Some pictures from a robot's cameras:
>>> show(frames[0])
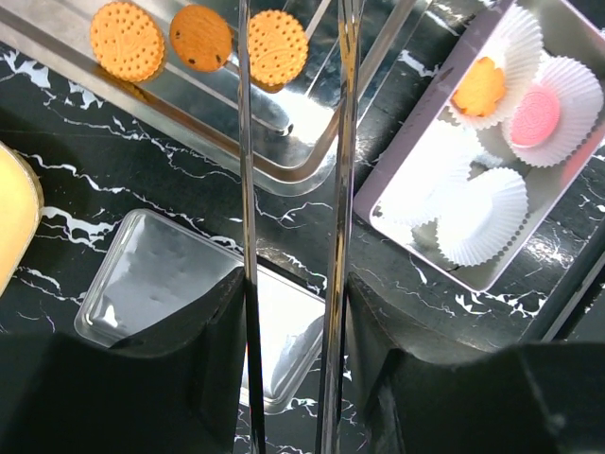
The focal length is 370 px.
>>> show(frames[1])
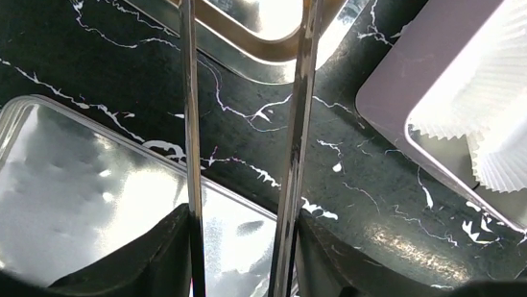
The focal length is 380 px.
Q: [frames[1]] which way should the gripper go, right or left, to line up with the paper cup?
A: Right
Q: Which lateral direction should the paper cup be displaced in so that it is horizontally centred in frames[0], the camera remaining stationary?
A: Left
